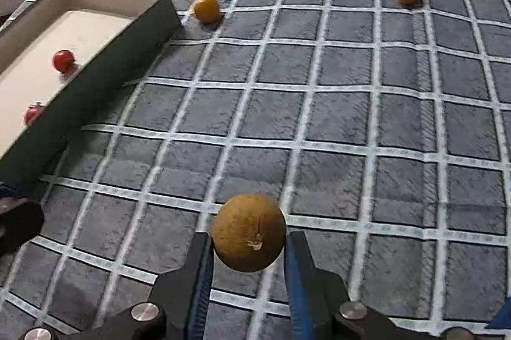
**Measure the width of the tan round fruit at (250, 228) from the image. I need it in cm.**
approximately 2.4 centimetres

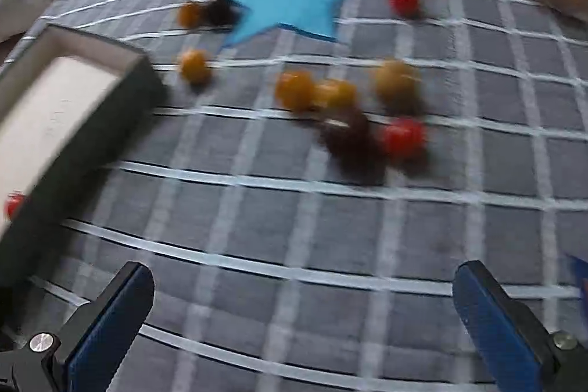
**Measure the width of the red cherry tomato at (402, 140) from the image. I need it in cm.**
approximately 2.0 centimetres

